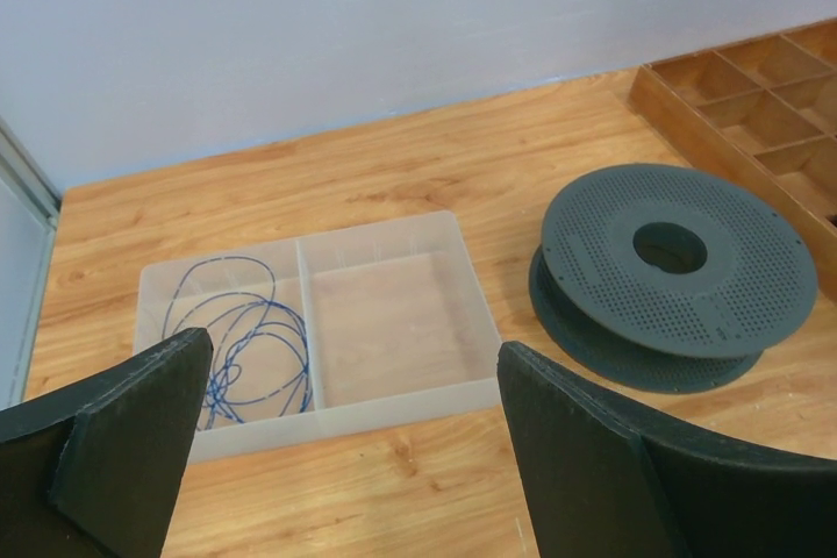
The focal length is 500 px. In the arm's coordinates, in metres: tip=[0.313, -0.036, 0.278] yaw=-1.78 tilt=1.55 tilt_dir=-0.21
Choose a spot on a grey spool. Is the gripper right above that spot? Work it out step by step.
Grey spool: at (673, 279)
Where the gripper would land: (401, 544)
Offset right in the image ≈ 0.219 m
Offset up in the image ≈ 0.167 m
Image right, in the arm's axes = (cos(yaw), sin(yaw)) = (cos(-1.78), sin(-1.78)) = (-0.208, -0.978)
Image up, in the arm's axes = (-sin(yaw), cos(yaw)) = (0.978, -0.208)
Move = offset right × image right + offset up × image up = 0.219 × (-0.208, -0.978) + 0.167 × (0.978, -0.208) = (0.118, -0.249) m
New position = tip + move = (0.313, -0.036) + (0.118, -0.249) = (0.431, -0.285) m
Length of the move = √(0.118² + (-0.249)²) = 0.276 m
Lined up (within 0.02 m)? 0.276 ≥ 0.02, so no
